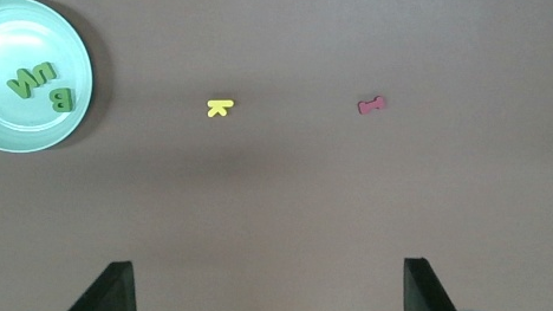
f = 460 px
Prompt: Checking alignment with the yellow letter at (221, 109): does the arm go left or right?
Response: left

Prompt: How far forward of the tool tip is the yellow letter at (221, 109), along the tool axis?
Response: about 432 millimetres

